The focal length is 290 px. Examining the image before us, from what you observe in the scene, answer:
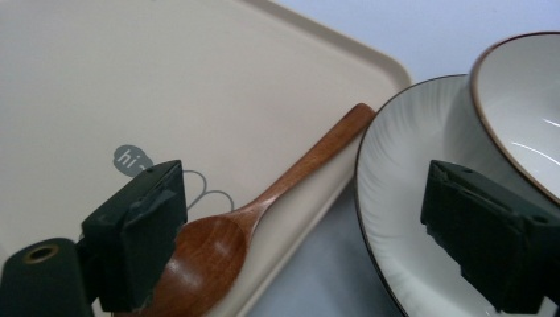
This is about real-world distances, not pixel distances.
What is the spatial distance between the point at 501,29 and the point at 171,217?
32.9 centimetres

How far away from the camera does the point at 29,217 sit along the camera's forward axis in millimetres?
162

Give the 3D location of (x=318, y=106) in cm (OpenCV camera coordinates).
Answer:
(2.9, -3.8, 20.8)

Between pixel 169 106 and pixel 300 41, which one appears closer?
pixel 169 106

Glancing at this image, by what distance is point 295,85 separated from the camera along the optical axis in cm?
21.9

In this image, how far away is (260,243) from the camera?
0.15 meters

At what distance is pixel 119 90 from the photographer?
21.4 centimetres

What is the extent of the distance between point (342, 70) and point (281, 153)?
0.304 feet

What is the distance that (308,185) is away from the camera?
0.568 feet

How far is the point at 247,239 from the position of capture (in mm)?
145

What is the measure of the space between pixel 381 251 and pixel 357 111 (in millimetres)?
96

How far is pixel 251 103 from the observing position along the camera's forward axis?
0.21 metres

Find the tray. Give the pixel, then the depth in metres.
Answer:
(164, 85), 0.218 metres

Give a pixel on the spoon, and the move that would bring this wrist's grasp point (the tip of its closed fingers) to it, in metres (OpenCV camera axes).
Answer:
(264, 204), offset (-0.017, 0.018, 0.044)

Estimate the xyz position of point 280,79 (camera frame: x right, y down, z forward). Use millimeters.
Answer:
(1, -60, 222)

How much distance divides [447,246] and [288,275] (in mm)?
86

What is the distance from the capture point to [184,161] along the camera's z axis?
18.2 cm

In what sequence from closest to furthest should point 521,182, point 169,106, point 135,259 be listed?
point 135,259, point 521,182, point 169,106

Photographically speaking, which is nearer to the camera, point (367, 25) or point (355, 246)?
point (355, 246)
